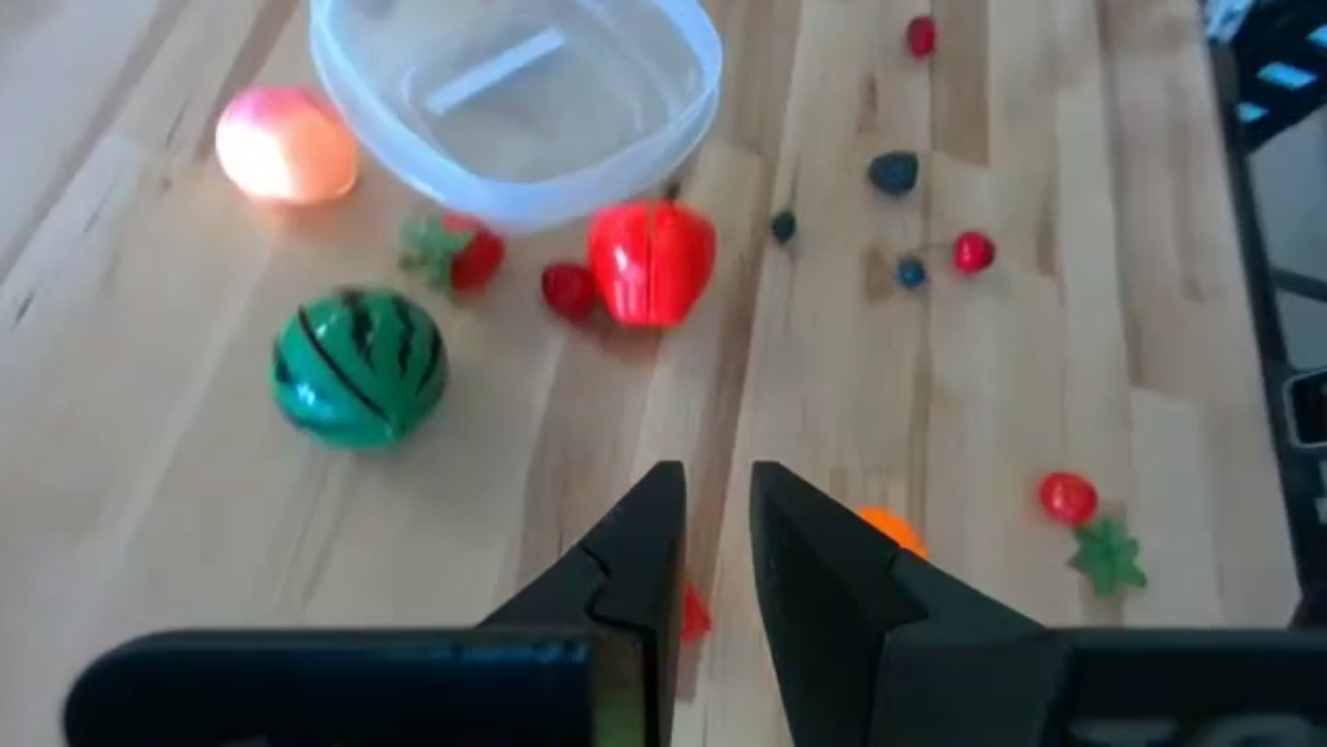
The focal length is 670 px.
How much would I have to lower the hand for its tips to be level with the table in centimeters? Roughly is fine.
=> The tips are 18 centimetres up.
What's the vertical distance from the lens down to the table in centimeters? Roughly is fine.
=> It's 29 centimetres up.
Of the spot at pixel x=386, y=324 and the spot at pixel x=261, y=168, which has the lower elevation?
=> It's the spot at pixel x=261, y=168.
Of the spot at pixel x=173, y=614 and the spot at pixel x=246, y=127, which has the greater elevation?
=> The spot at pixel x=246, y=127 is higher.
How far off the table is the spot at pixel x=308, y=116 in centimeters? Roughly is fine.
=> It's 4 centimetres up.
